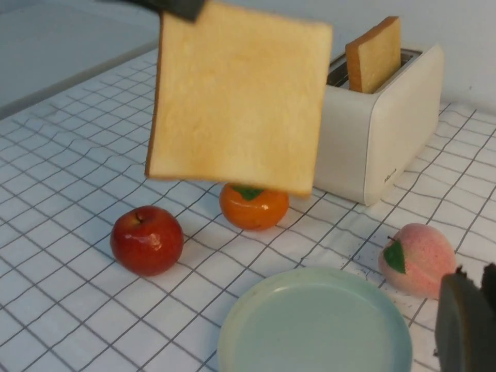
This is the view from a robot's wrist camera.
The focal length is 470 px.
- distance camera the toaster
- around 51.9 cm
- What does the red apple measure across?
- around 7.6 cm
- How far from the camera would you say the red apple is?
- around 50.8 cm
